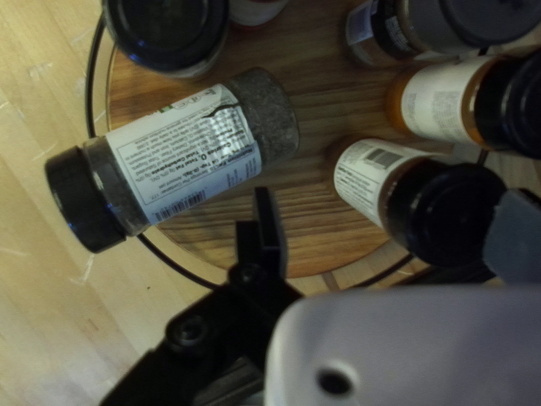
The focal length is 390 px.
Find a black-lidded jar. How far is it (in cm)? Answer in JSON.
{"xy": [146, 171], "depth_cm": 18.6}
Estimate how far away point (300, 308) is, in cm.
7.8
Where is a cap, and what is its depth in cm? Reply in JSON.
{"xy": [93, 223], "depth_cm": 18.6}
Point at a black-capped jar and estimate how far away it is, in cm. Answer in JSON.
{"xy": [429, 199], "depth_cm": 16.7}
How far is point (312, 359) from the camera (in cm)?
6.8
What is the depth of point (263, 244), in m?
0.112
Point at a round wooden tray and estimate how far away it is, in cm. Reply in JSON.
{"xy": [336, 90], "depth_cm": 24.9}
